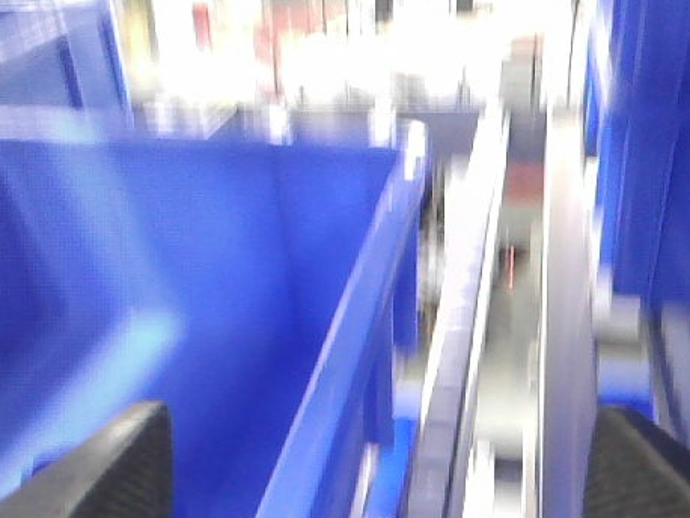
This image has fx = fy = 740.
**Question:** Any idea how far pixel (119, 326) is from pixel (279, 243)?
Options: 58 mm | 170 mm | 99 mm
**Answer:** 170 mm

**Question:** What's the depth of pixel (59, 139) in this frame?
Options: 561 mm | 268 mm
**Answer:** 561 mm

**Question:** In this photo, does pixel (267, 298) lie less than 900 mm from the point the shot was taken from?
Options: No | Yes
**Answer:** Yes

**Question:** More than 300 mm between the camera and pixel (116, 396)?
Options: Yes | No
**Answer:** Yes

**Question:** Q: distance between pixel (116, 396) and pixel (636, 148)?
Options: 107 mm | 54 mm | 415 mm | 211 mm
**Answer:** 415 mm

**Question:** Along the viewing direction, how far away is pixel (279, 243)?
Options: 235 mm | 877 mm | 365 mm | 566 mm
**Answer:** 566 mm

